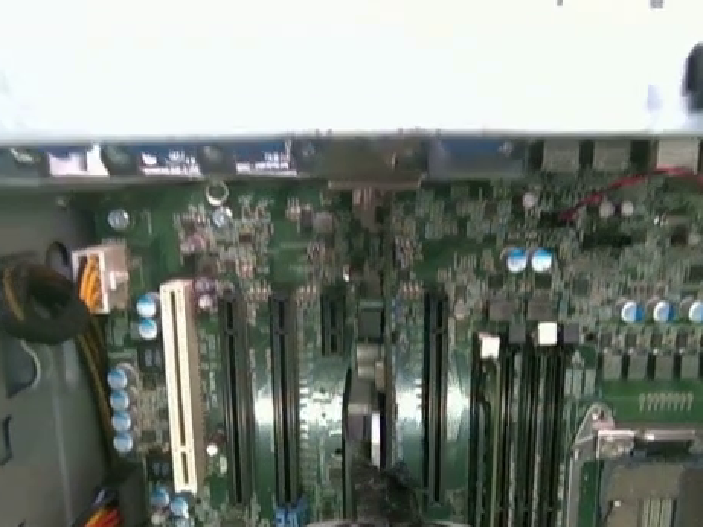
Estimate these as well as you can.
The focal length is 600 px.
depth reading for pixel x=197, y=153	127 mm.
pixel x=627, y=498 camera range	246 mm.
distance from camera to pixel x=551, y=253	234 mm.
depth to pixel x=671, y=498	247 mm.
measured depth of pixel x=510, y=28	83 mm.
